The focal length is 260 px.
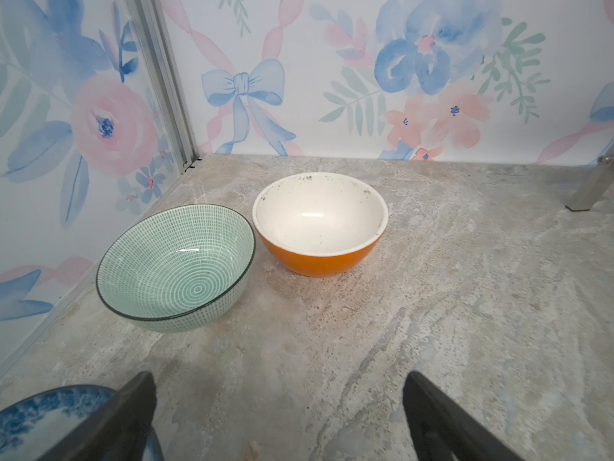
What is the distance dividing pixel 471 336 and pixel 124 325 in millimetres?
277

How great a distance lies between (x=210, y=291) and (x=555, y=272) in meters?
0.308

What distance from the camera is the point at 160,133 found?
1.406ft

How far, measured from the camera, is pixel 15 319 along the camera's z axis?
228 mm

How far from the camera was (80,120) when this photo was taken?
287mm

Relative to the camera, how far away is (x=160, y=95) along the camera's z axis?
0.413 metres

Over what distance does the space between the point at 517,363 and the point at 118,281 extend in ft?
0.945

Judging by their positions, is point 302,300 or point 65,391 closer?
point 65,391

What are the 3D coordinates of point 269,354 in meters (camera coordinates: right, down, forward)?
(-0.029, 0.086, 0.189)

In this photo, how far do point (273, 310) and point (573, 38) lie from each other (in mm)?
479

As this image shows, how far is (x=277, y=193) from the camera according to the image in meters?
0.258

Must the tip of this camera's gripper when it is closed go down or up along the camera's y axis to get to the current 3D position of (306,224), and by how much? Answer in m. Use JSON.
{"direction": "up", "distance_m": 0.058}

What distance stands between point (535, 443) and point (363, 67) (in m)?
0.415

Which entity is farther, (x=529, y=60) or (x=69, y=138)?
(x=529, y=60)

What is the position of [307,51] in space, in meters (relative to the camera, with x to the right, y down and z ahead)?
(-0.001, -0.247, 0.389)

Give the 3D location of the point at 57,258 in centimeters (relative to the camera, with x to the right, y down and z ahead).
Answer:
(-28.6, 3.0, 26.7)

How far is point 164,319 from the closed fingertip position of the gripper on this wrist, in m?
0.089

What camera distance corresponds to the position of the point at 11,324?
225mm

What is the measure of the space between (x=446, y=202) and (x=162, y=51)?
45.8 cm

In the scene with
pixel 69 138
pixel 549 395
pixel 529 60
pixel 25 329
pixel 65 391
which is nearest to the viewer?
pixel 65 391

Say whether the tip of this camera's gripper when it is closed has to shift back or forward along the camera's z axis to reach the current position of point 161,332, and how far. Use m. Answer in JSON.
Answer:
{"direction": "forward", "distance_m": 0.062}

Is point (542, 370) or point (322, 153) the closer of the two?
point (542, 370)

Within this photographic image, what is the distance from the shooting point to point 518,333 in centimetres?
20.9

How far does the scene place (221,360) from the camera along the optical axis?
0.184m

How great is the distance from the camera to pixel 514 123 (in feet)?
1.371

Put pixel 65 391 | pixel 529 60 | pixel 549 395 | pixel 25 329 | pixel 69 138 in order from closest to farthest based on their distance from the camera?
pixel 65 391, pixel 549 395, pixel 25 329, pixel 69 138, pixel 529 60

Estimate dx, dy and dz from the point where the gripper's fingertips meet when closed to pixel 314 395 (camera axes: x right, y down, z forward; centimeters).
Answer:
(1.5, 5.0, 7.8)
